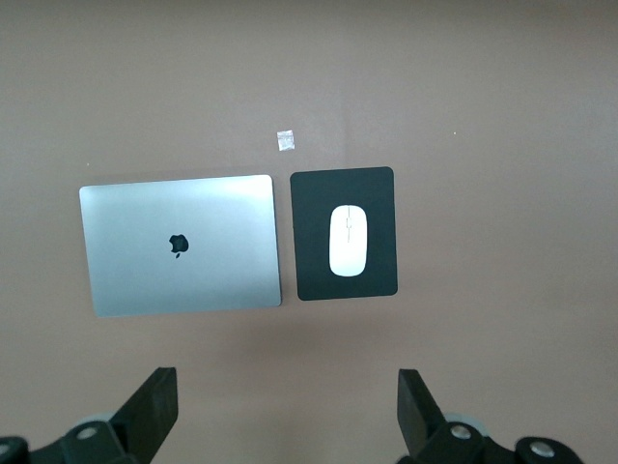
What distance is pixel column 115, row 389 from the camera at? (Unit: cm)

62.6

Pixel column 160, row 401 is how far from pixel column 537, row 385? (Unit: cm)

68.8

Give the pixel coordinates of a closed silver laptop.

column 180, row 244

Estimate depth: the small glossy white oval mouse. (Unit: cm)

60.2

